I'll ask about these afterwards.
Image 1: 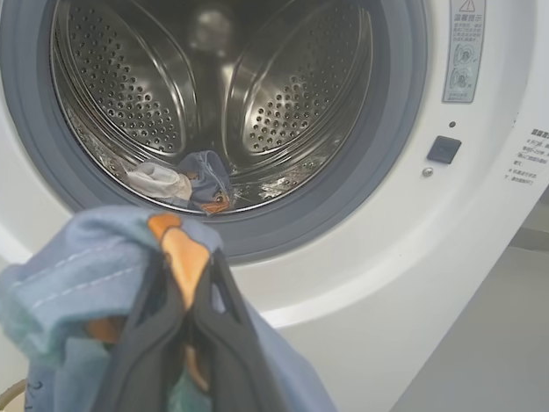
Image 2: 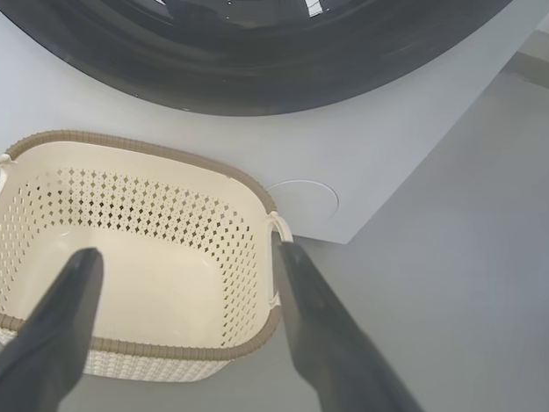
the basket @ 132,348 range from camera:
29.8 cm
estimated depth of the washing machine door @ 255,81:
33.8 cm
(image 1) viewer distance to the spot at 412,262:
39.9 cm
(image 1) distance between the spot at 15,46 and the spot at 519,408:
88.2 cm
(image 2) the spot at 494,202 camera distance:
81.5 cm
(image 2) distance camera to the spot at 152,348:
30.3 cm
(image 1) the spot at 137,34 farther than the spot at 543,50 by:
23.1 cm
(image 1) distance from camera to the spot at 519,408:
77.7 cm
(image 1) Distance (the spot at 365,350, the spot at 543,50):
29.8 cm
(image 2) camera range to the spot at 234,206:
46.4 cm
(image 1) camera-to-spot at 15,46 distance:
26.7 cm
